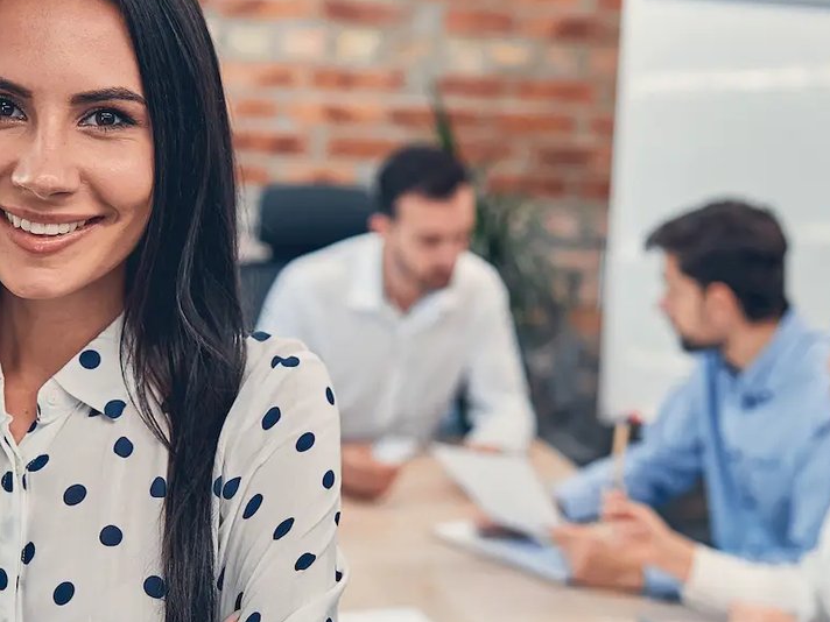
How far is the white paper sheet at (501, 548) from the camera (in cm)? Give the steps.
Edges: (435, 525), (570, 573)
Physical size ≈ 24.6 cm
Size in pixels = √((570 - 435)² + (573 - 525)²) = 143 px
Focal length ≈ 1600 px
Depth = focal length · physical size / size in pixels = 1600 · 24.6 / 143 = 275.2 cm
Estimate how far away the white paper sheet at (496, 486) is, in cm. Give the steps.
Edges: (450, 444), (546, 540)
Physical size ≈ 23.9 cm
Size in pixels = √((546 - 450)² + (540 - 444)²) = 136 px
Depth = focal length · physical size / size in pixels = 1600 · 23.9 / 136 = 281.2 cm
